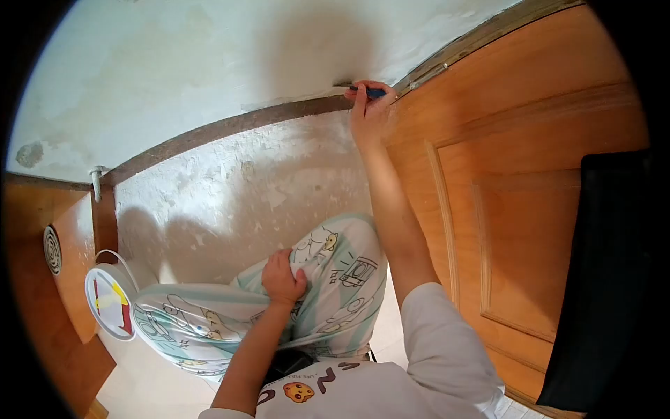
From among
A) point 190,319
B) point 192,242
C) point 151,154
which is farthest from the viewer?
point 192,242

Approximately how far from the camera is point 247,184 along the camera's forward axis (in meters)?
0.490

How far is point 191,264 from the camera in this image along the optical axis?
44.6 cm

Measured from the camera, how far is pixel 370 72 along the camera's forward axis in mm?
358

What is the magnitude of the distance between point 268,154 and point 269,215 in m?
0.150

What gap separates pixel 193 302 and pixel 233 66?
390 millimetres

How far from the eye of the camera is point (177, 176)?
42.9cm

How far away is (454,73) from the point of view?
0.287 metres

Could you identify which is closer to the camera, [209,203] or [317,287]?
[317,287]

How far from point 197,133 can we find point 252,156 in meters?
0.155

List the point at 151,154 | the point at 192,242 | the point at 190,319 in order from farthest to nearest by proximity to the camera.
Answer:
the point at 192,242 → the point at 151,154 → the point at 190,319

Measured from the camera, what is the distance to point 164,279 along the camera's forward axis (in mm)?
416

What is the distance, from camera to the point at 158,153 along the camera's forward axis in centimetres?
36.3

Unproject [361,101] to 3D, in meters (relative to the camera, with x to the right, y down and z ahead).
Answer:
(0.047, -0.165, 0.297)

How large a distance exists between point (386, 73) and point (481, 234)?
382 millimetres

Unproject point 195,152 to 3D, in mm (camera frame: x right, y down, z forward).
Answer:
(-339, -140, 444)

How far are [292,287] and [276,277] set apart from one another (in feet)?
0.118

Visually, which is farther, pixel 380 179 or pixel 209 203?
pixel 209 203

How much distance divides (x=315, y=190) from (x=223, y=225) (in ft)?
0.820

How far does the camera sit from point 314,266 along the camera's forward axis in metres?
0.388

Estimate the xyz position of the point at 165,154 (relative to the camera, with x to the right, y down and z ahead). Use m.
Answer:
(-0.391, -0.129, 0.383)

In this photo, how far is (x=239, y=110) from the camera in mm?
360
